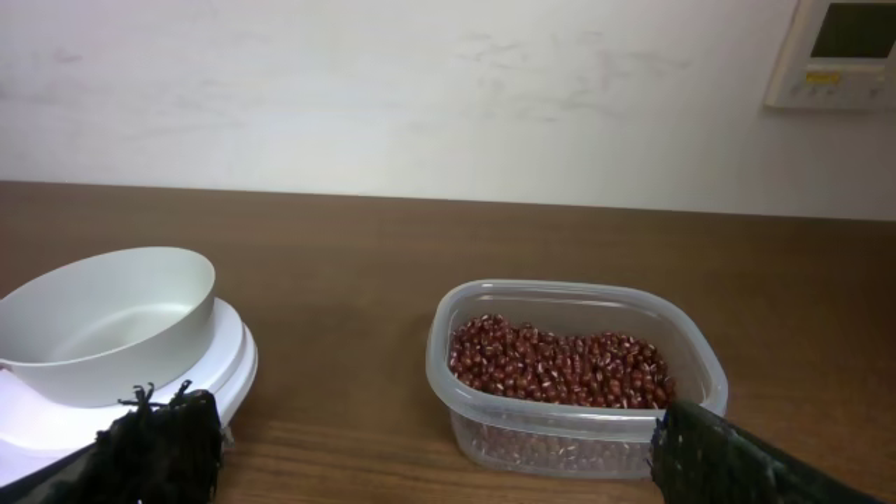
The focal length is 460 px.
forward gap from the gripper tips along the approach axis to the bowl at (107, 321) = 0.195 metres
the bowl at (107, 321) left-right relation to gripper = left
